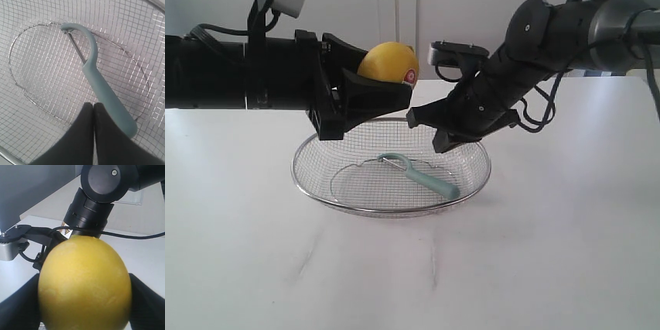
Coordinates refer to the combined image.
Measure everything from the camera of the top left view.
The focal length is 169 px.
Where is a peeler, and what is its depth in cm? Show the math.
Pixel: (101, 89)
Edges: (72, 23), (132, 137)
Size in the image = √((132 - 72)² + (137 - 23)²) = 129 px
Actual size ≈ 15.5 cm
Depth = focal length · actual size / size in the image = 169 · 15.5 / 129 = 20.3 cm
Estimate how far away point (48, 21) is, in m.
0.241
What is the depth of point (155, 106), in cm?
19.7
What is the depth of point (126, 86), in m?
0.205
